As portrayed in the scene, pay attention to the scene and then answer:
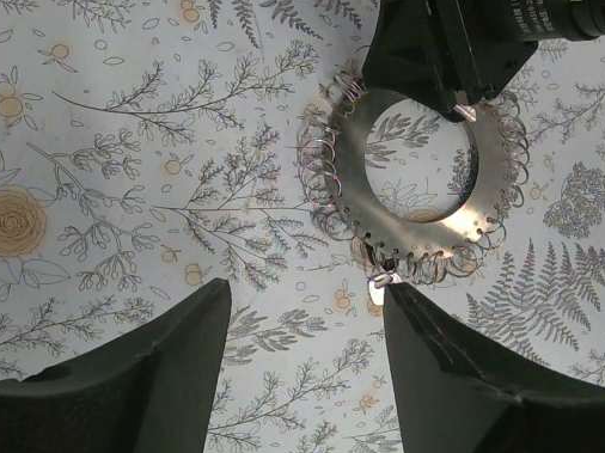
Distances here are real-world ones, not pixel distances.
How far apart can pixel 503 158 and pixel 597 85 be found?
4.20 inches

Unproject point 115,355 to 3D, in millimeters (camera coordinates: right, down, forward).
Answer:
(-34, 24, 85)

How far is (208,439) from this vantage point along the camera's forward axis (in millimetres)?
295

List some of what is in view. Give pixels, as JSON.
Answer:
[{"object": "keyring", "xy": [421, 233]}]

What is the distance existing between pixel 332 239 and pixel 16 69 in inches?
8.31

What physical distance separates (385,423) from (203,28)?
0.951 feet

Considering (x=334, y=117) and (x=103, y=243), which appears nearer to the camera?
(x=103, y=243)

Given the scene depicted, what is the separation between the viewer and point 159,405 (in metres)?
0.083

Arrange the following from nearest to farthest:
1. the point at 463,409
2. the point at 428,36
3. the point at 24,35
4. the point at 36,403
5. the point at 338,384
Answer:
the point at 36,403
the point at 463,409
the point at 428,36
the point at 24,35
the point at 338,384

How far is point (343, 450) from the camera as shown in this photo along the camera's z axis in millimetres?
317

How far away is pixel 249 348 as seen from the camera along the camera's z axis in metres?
0.300

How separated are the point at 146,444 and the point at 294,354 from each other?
236 millimetres

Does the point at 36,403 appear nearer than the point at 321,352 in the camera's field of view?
Yes

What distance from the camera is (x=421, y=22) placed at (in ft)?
0.683

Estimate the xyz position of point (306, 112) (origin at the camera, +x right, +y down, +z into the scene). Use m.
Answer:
(0.003, -0.074, 0.304)

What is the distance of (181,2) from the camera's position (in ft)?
0.932

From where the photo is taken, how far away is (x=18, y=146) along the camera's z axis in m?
0.266

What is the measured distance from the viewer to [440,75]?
225 millimetres
